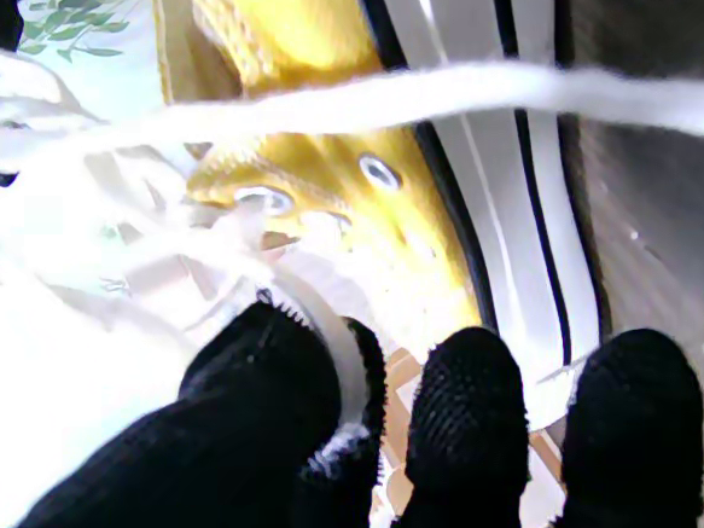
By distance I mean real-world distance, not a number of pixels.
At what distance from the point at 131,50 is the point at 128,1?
6.5 centimetres

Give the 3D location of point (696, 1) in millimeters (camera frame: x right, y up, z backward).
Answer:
(43, 32, -82)

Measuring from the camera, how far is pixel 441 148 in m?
0.119

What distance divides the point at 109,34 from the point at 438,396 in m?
0.722

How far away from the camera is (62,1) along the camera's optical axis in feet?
2.488

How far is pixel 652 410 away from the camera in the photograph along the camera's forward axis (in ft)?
0.279

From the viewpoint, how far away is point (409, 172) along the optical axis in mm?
120

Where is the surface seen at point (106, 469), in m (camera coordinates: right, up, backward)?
(-0.024, -0.020, -0.065)

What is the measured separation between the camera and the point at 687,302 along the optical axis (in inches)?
4.79

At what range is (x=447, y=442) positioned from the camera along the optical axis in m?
0.096

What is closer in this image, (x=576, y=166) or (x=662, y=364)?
(x=662, y=364)

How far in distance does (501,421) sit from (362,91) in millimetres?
54

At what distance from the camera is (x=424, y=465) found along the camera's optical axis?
98 millimetres

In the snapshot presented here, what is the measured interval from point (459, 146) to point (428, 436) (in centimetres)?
5.2

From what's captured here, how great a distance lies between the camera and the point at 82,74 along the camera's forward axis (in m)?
0.710

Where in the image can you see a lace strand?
[341, 361]
